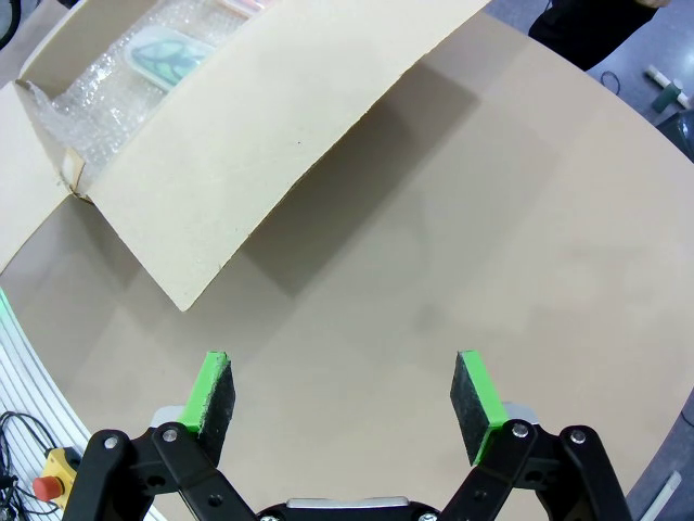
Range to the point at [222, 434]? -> 11.2 centimetres
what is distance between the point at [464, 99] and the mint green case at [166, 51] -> 33.0 centimetres
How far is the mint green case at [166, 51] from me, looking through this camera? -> 36.7 centimetres
